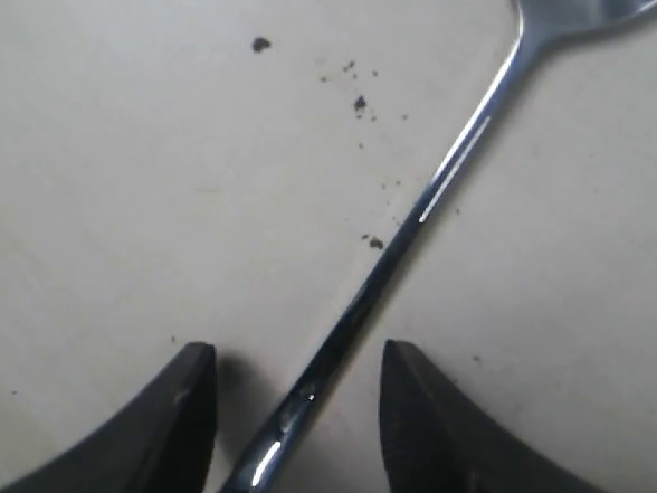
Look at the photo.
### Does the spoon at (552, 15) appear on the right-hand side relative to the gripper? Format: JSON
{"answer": true}

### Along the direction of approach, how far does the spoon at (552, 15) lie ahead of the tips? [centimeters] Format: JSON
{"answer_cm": 1.2}

